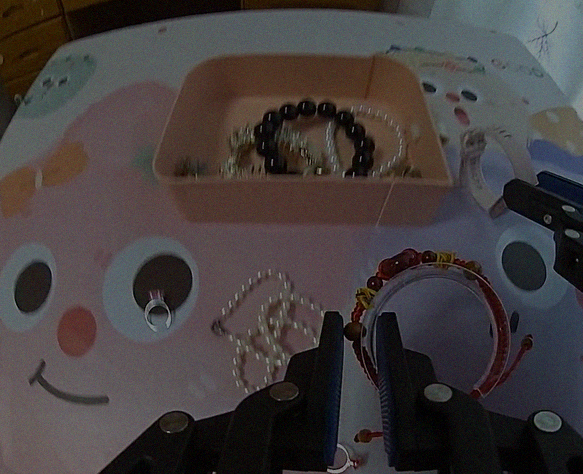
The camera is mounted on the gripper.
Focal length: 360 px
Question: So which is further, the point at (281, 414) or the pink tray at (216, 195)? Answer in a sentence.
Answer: The pink tray at (216, 195) sits farther back.

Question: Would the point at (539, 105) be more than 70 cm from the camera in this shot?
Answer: No.

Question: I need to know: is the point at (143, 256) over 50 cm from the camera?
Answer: No.

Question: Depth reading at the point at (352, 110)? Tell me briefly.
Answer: About 27.7 cm.

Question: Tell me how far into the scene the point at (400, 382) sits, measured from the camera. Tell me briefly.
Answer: Depth: 8.1 cm.

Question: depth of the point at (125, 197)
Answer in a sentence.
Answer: It's 24.5 cm away.

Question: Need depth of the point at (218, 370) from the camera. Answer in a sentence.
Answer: The point at (218, 370) sits about 18.7 cm away.

